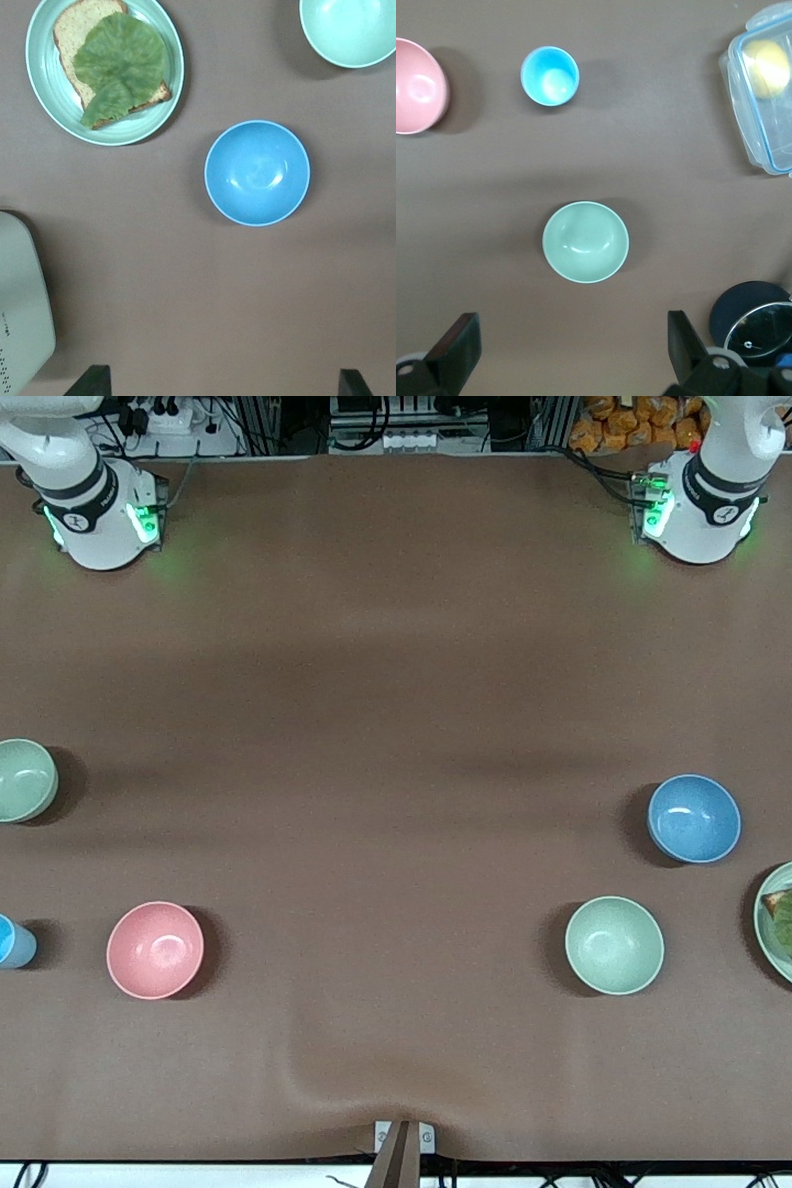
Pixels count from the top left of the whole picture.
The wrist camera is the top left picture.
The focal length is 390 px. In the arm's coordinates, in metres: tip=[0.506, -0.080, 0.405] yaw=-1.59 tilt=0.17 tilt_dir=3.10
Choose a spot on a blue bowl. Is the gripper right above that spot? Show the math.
Blue bowl: at (257, 173)
Where the gripper would land: (242, 221)
Error right in the picture ≈ 0.023 m
Error up in the picture ≈ 0.060 m
Picture right, in the arm's axes = (cos(yaw), sin(yaw)) = (cos(-1.59), sin(-1.59)) = (-0.019, -1.000)
Picture up, in the arm's axes = (-sin(yaw), cos(yaw)) = (1.000, -0.019)
Move = error right × picture right + error up × picture up = 0.023 × (-0.019, -1.000) + 0.060 × (1.000, -0.019) = (0.060, -0.024) m
Target = tip + move = (0.506, -0.080) + (0.060, -0.024) = (0.566, -0.104) m
Distance to move = √(0.060² + (-0.024)²) = 0.065 m
Lined up (within 0.02 m)? 0.065 ≥ 0.02, so no
